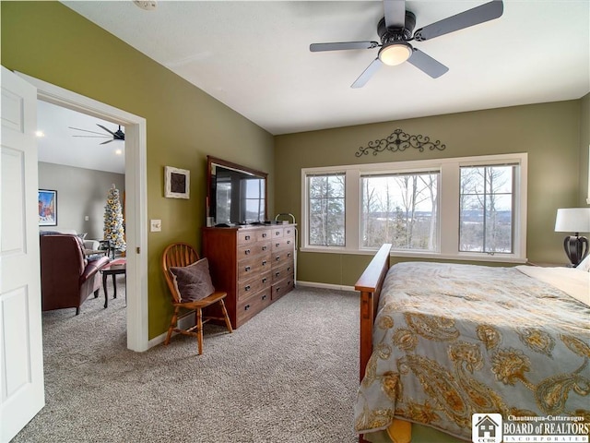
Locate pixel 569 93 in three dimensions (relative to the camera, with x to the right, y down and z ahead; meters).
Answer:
(3.27, -1.52, 3.09)

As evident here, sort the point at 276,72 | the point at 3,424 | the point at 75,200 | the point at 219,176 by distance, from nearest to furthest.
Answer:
the point at 3,424, the point at 276,72, the point at 219,176, the point at 75,200

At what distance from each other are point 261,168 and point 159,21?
254 centimetres

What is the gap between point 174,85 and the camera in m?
2.70

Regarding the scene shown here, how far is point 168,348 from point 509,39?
403cm

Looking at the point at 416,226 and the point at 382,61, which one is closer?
the point at 382,61

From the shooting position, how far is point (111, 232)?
6.84 metres

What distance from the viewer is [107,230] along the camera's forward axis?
22.4 feet

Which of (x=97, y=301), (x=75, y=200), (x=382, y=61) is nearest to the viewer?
(x=382, y=61)

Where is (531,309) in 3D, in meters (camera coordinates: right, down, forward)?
(1.33, 0.50, 1.46)

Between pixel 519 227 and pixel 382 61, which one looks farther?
pixel 519 227

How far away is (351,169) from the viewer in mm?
4305

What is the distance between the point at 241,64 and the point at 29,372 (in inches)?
112

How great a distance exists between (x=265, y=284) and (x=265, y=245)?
543 millimetres

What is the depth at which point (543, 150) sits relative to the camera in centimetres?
336

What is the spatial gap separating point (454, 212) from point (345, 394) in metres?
3.05

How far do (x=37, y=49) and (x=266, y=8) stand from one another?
5.03 ft

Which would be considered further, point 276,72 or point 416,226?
point 416,226

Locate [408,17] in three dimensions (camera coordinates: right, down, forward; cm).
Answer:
(82, -147, 188)

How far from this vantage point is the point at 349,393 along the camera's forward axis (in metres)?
1.85

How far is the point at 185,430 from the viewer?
60.1 inches

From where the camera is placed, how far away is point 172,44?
2.24 metres

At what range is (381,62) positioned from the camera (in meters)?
2.06
